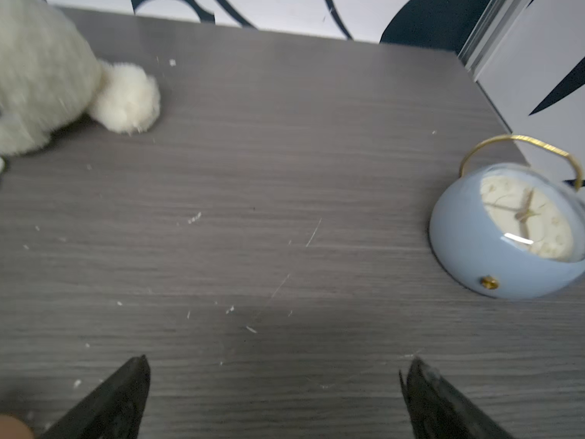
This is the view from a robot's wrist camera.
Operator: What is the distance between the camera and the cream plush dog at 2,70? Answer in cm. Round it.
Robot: 14cm.
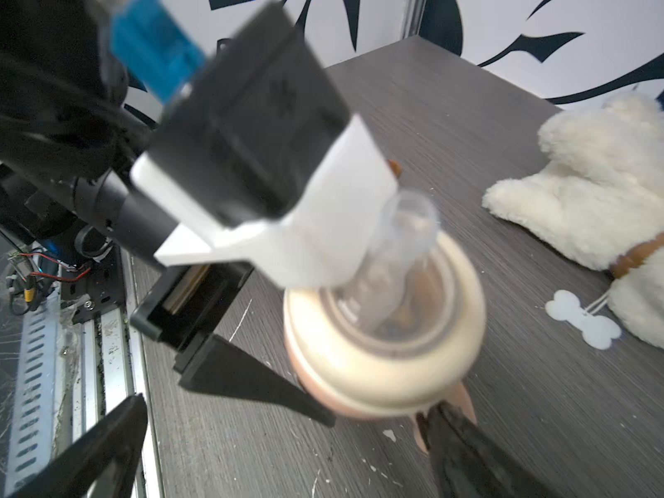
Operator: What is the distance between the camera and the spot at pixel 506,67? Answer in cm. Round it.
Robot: 60cm.
